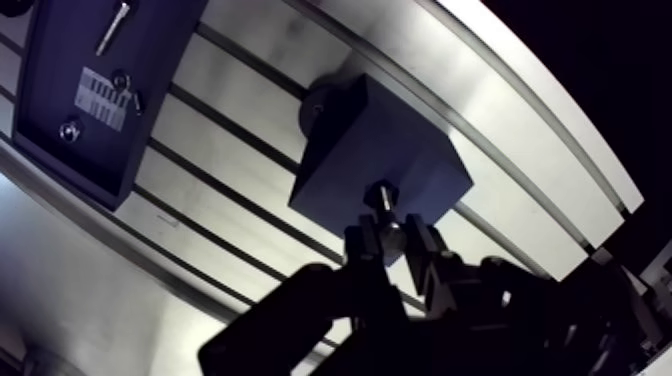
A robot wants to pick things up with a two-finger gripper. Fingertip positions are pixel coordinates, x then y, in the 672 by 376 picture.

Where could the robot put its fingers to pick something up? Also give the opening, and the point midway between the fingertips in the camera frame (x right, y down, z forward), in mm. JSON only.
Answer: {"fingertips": [[48, 121], [101, 138]], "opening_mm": 60, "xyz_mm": [-205, -52, 267]}

